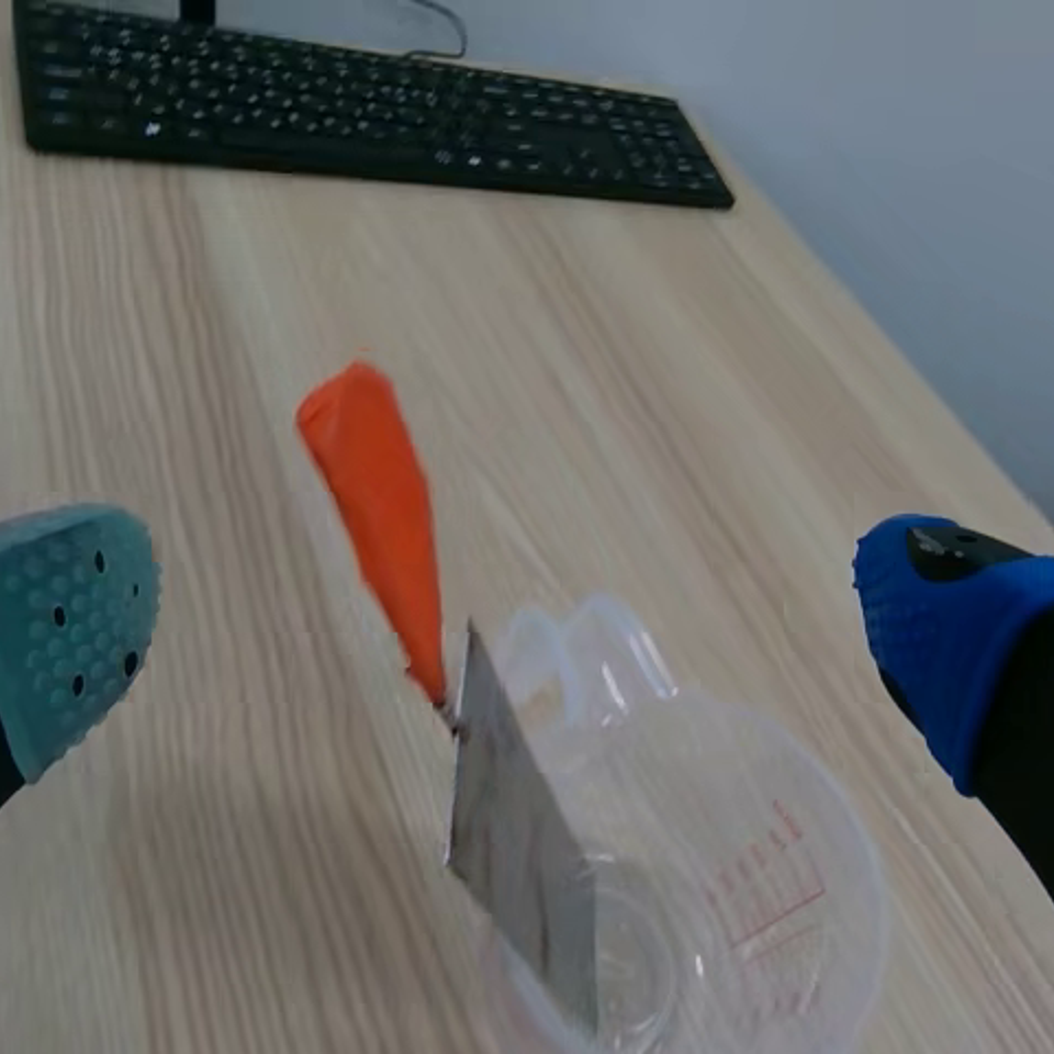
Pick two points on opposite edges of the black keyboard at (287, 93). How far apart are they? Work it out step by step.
True size ~ 41.0 cm
Endpoints: (17, 71), (693, 128)
Size in the image = sqrt((693 - 17)**2 + (128 - 71)**2) = 678 px
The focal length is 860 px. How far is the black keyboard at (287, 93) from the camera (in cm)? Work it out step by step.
Distance = focal length * true size / size in the image = 860 * 41.0 / 678 = 52.0 cm
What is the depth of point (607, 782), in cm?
29.1
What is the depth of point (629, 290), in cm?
48.6
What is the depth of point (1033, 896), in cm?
31.9
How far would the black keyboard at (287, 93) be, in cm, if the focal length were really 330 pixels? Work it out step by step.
Distance = focal length * true size / size in the image = 330 * 41.0 / 678 = 20.0 cm
